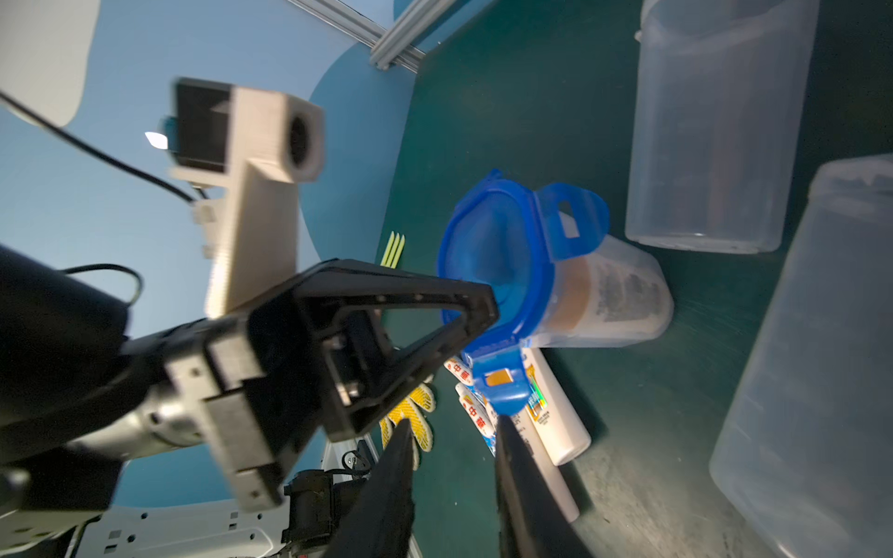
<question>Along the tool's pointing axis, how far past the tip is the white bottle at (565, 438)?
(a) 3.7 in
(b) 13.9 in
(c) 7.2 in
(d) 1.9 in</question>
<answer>(a)</answer>
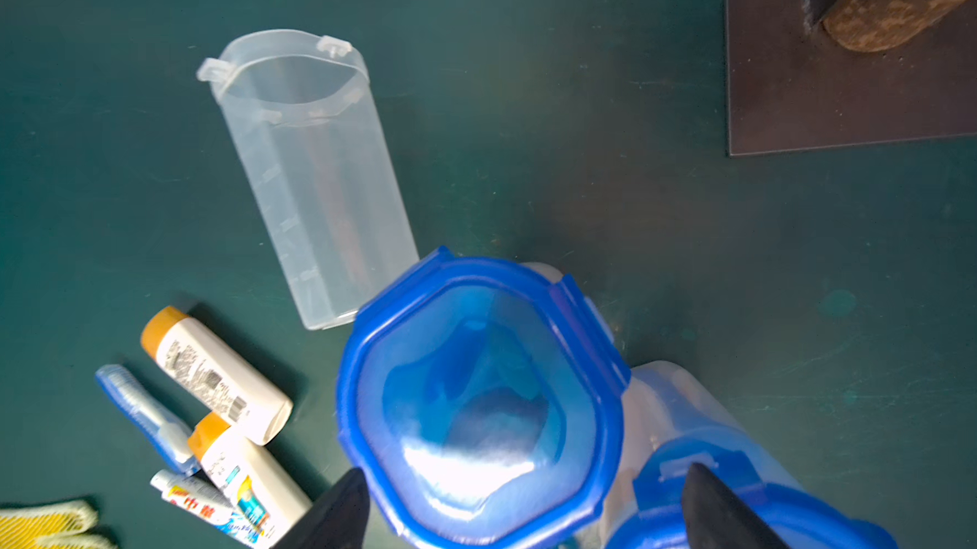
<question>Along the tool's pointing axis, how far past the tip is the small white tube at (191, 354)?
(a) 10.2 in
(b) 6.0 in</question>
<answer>(b)</answer>
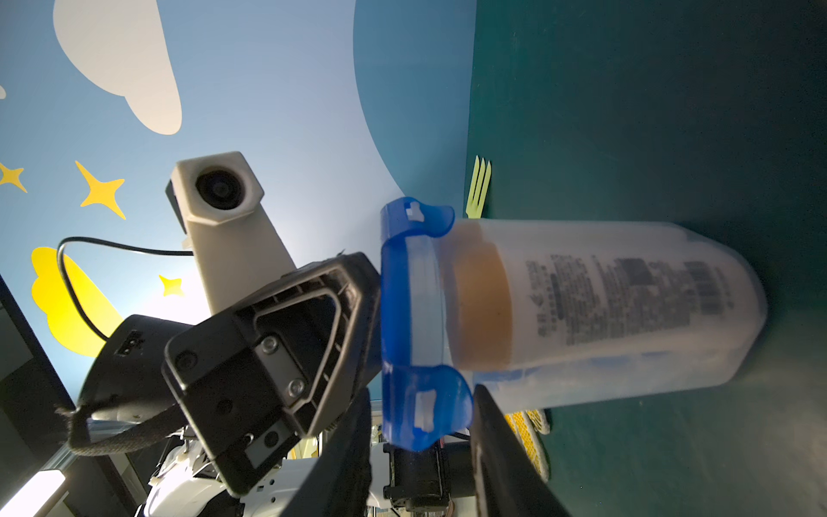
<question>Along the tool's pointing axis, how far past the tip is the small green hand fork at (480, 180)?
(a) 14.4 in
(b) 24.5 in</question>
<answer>(a)</answer>
